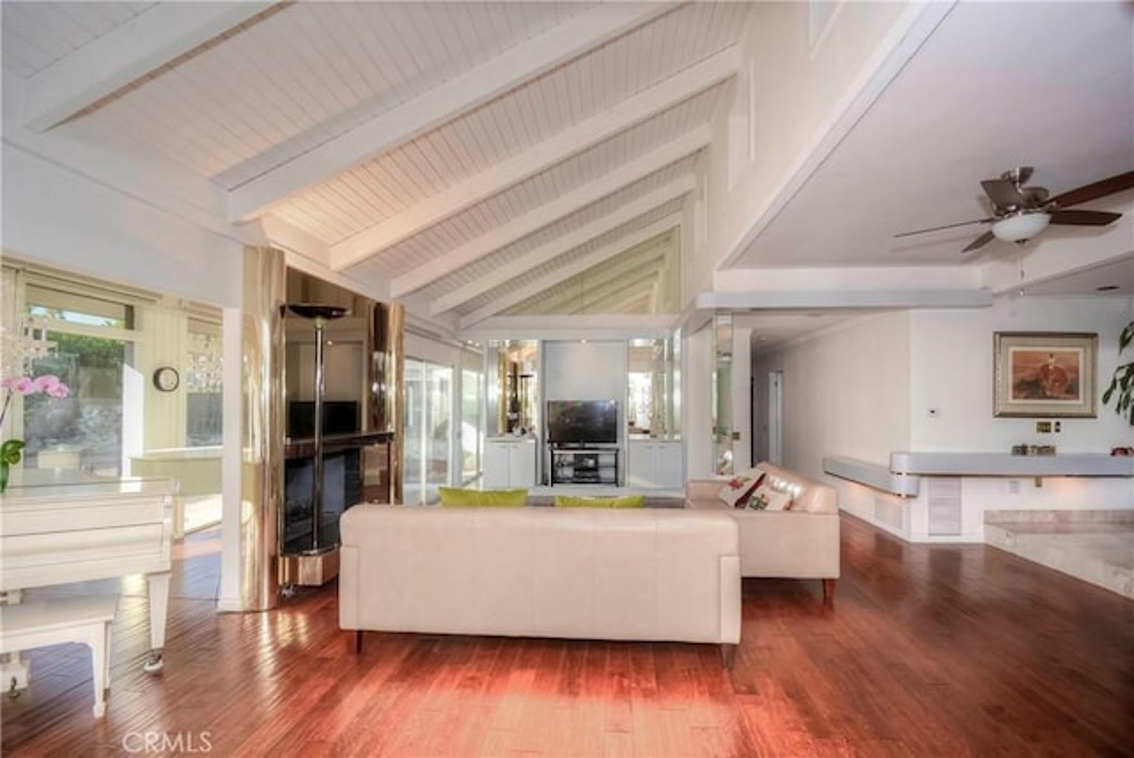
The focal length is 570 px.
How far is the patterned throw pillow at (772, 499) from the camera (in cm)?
423.4
